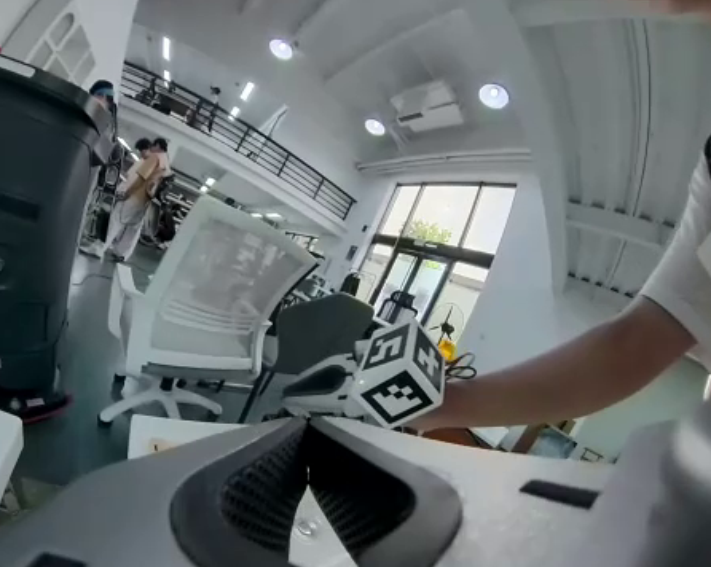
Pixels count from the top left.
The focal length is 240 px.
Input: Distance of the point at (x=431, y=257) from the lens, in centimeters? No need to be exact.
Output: 544 centimeters
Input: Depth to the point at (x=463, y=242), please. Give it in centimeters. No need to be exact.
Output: 501 centimeters
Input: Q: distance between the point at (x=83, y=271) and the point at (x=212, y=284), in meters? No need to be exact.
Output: 2.09 meters
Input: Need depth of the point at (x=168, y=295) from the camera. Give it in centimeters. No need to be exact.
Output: 52 centimeters
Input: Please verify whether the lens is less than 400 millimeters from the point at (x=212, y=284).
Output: no
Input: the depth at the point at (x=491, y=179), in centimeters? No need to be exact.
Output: 478 centimeters
